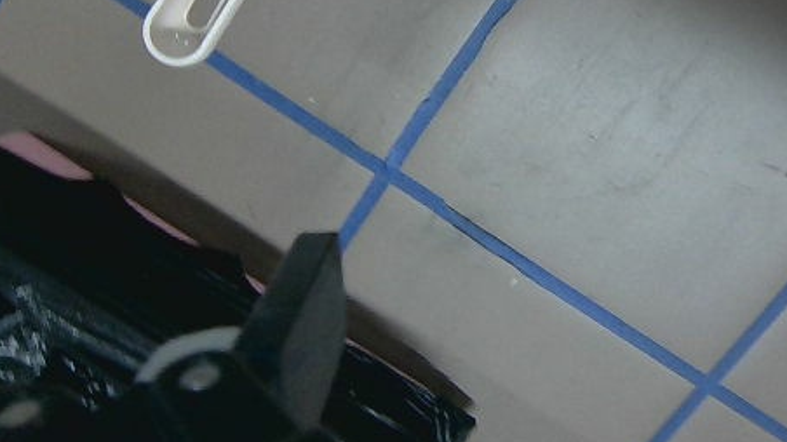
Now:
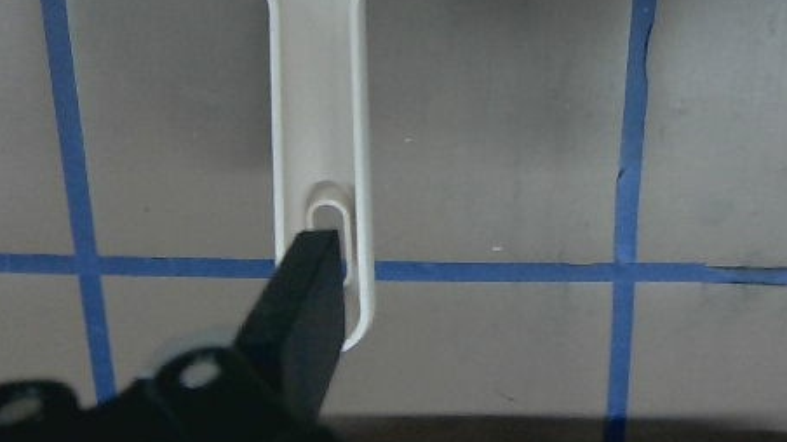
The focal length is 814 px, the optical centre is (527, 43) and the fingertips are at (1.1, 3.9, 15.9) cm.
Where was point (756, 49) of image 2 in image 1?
[562, 72]
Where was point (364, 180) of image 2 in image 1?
out of view
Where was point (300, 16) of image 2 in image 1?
out of view
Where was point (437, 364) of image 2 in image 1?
[220, 156]
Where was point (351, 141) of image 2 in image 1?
out of view
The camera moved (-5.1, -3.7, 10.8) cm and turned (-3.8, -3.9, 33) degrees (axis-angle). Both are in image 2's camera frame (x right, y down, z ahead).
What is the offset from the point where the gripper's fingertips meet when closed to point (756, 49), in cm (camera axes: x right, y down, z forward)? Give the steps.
In image 1: (562, 72)
Lens distortion: small
With the camera's turn undone = (562, 72) rotated by (3.8, 3.9, -33) degrees = (610, -19)
Parallax in x = 610 - 756 = -146 px
Pixels from centre = 610 - 527 = 83 px
Depth = (focal length * move right - pixels from centre * move ahead) / parallax = (814 * (-5.1) - 83 * 10.8) / (-146) = (-4151.4 - 896.4) / (-146) = -5047.8 / (-146) = 34.6 cm
Right of the camera = (x - centre x) * depth / focal length = (756 - 527) * 34.6 / 814 = 9.7 cm
Down from the camera = (y - centre y) * depth / focal length = (49 - 43) * 34.6 / 814 = 0.3 cm
Offset = (right, down, depth) - fingertips = (9.7, 0.3, 34.6) - (1.1, 3.9, 15.9) = (8.6, -3.6, 18.7) cm
Would the fingertips close on that exact spot? no
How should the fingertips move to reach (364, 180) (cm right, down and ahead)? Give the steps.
In image 1: out of view, so can't triangulate
Depth by eye ~ 26.7 cm
Right of the camera = (x - centre x) * depth / focal length = (364 - 527) * 26.7 / 814 = -5.3 cm
Down from the camera = (y - centre y) * depth / focal length = (180 - 43) * 26.7 / 814 = 4.5 cm
Offset = (right, down, depth) - fingertips = (-5.3, 4.5, 26.7) - (1.1, 3.9, 15.9) = (-6.4, 0.6, 10.8) cm
Would the fingertips close on that exact spot? no
